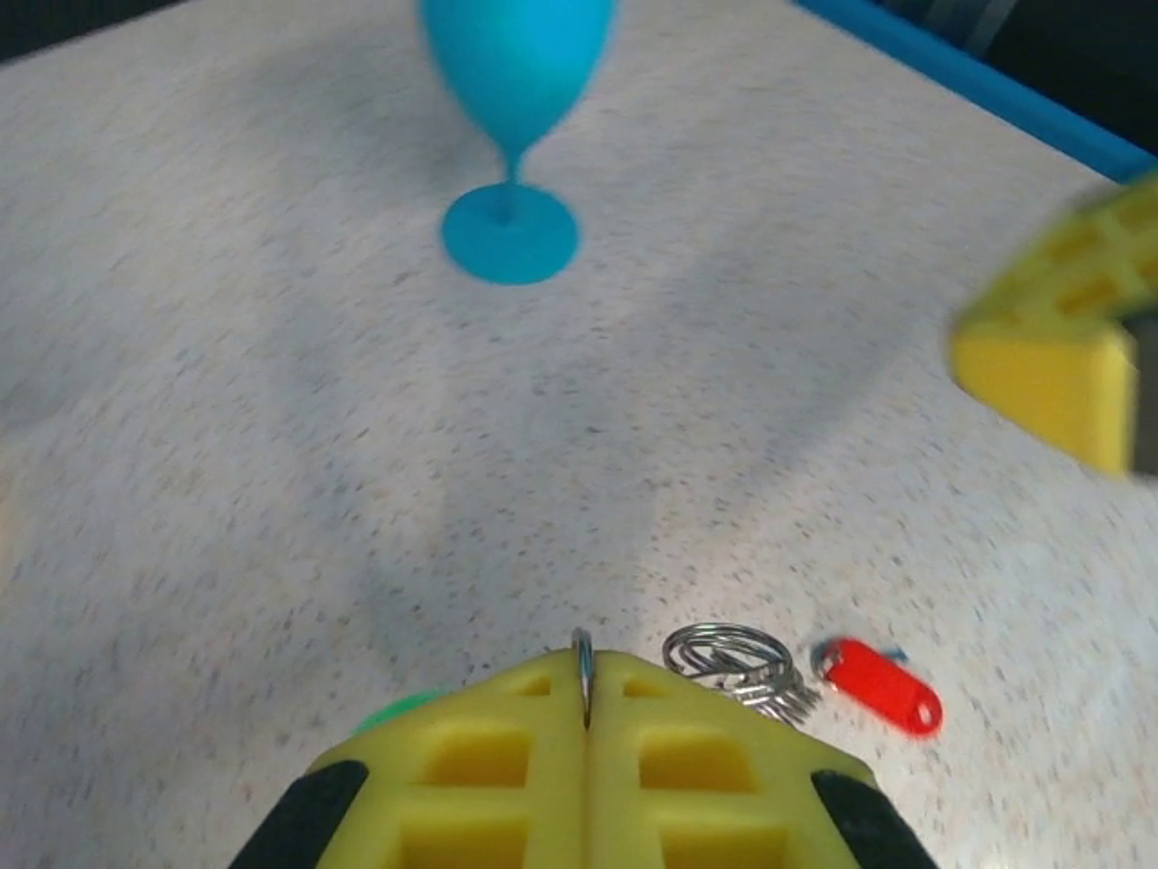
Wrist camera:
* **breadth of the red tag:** 21 mm
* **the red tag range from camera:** 270 mm
